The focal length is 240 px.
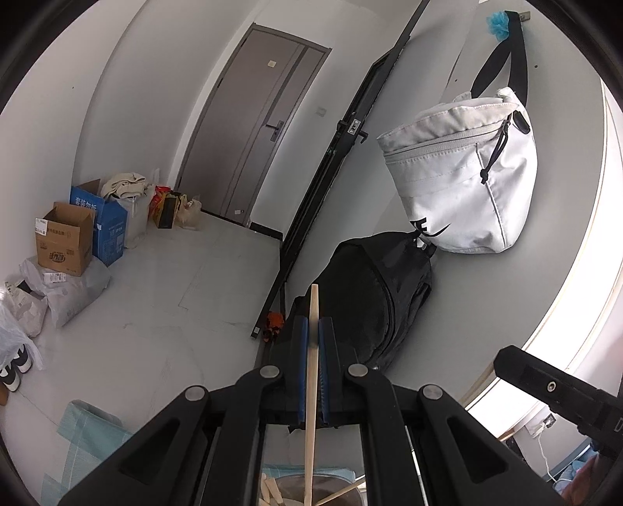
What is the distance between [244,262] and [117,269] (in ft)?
2.968

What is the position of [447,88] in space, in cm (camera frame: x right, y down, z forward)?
(41.7, -53.9, 48.8)

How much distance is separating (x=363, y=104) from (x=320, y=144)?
1.479m

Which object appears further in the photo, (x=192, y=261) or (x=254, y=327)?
(x=192, y=261)

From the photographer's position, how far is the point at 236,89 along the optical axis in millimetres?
1727

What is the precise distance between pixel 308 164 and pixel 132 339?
199.3cm

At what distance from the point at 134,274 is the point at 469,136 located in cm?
136.4

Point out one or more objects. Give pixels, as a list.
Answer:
- light blue sheet (90, 428)

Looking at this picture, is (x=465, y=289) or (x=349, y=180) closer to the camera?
(x=465, y=289)

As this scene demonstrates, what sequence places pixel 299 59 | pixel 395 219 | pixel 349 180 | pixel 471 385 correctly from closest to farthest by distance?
pixel 471 385 < pixel 395 219 < pixel 349 180 < pixel 299 59

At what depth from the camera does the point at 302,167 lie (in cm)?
213.6

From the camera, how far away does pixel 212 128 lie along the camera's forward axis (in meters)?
1.872

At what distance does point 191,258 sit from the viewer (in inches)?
55.03

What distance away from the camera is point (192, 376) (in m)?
0.736

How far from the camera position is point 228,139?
76.66 inches

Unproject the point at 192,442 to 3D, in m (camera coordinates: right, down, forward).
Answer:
(-0.032, 0.048, 0.046)

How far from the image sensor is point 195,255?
1444 mm

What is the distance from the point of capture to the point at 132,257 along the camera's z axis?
3.597 ft
